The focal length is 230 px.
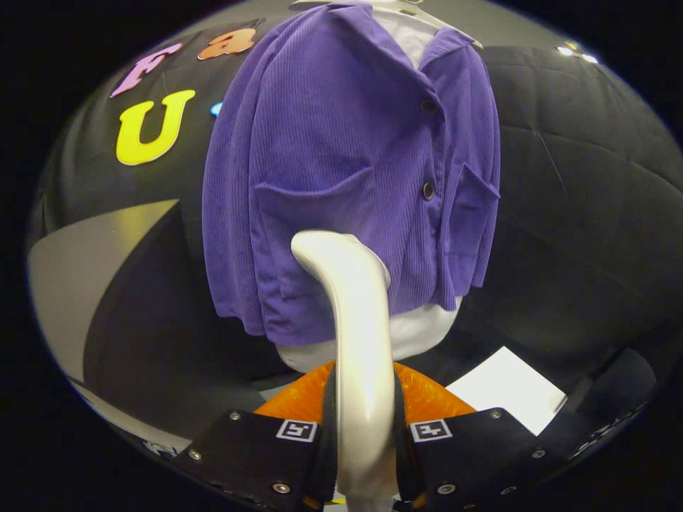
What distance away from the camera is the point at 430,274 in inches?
11.40

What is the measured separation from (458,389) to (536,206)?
66.7 centimetres

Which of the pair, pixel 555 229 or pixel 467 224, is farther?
pixel 555 229

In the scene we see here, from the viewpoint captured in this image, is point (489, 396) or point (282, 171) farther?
point (489, 396)

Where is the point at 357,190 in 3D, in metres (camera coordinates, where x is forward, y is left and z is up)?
(0.247, -0.016, 0.082)

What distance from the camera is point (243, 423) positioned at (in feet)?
0.192

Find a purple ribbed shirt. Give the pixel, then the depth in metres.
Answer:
(343, 156), 0.230 metres

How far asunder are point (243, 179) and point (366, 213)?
0.145 metres

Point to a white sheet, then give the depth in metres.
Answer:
(507, 387), 0.463 metres

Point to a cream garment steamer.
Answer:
(353,299)

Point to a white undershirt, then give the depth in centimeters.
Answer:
[415,331], 34.1 centimeters

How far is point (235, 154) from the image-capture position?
0.210m

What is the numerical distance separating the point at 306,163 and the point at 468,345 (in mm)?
958

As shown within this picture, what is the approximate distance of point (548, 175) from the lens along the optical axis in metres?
0.428

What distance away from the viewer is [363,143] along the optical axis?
22.6 centimetres

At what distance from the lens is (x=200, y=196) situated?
0.641m

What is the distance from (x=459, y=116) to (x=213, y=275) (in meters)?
0.422

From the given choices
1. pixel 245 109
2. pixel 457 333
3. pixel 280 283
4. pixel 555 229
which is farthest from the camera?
pixel 457 333

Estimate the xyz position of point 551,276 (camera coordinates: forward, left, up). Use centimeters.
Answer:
(46.8, -60.0, -6.2)

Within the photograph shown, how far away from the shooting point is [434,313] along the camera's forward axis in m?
0.344

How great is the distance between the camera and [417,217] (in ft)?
0.859
